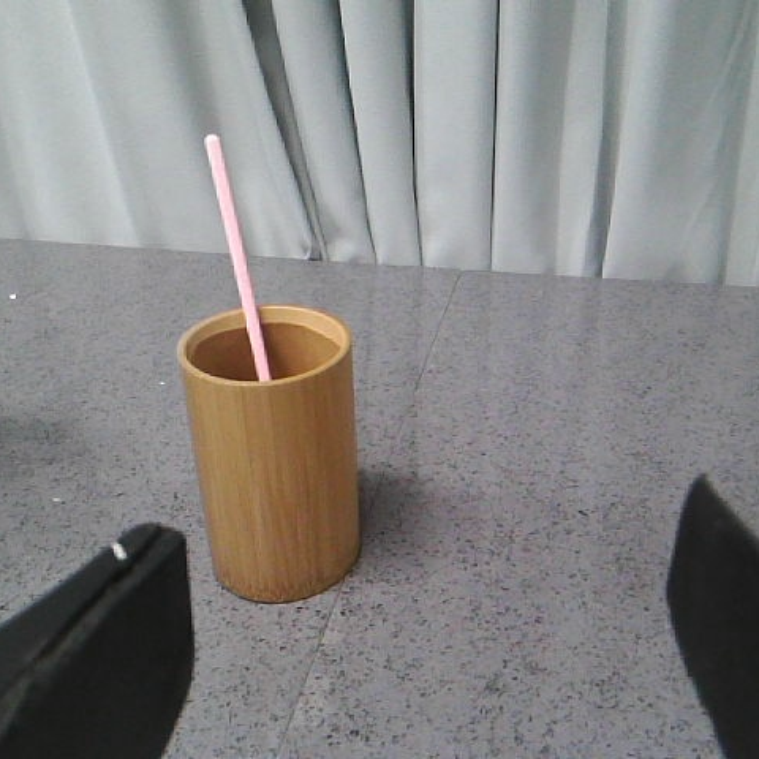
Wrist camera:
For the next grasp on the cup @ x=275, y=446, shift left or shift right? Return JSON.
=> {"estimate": "left"}
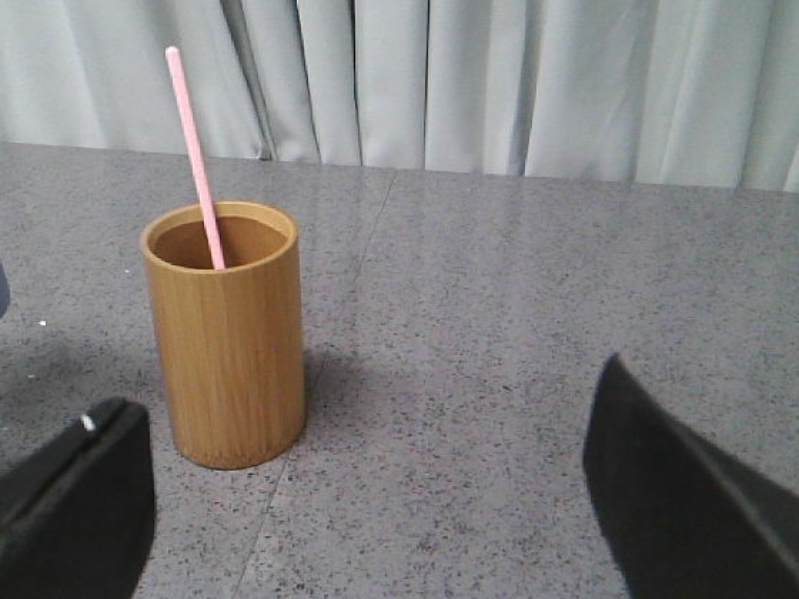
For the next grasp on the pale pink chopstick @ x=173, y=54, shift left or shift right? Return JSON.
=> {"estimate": "left"}
